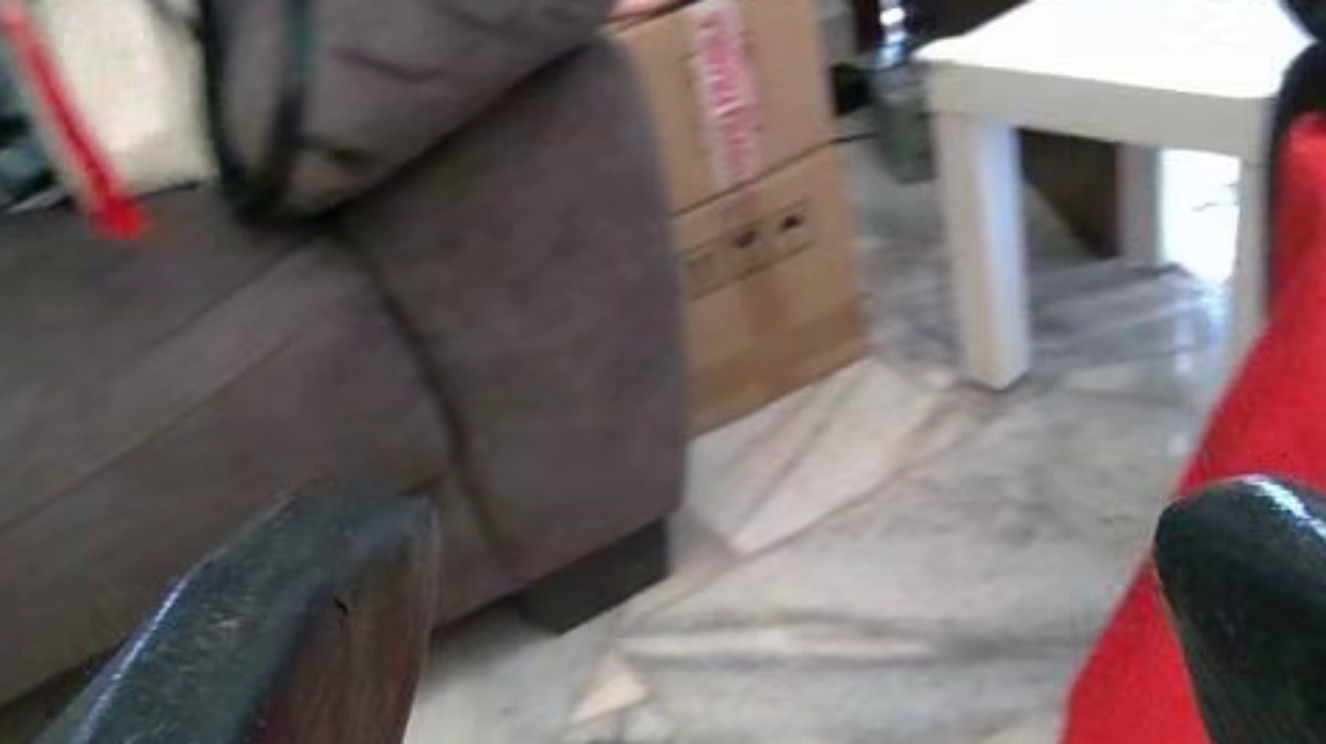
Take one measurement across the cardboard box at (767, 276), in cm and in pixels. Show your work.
Actual span ≈ 22.3 cm
Edge pixels: (756, 181), (781, 395)
Span in pixels = √((781 - 756)² + (395 - 181)²) = 215 px
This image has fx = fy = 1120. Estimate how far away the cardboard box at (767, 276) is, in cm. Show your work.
Depth = focal length · actual span / span in pixels = 1120 · 22.3 / 215 = 116.2 cm
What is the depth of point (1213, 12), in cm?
87.4
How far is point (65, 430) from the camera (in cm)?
67.2
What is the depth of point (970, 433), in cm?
106.4
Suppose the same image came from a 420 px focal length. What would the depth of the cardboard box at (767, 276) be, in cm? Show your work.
Depth = focal length · actual span / span in pixels = 420 · 22.3 / 215 = 43.6 cm
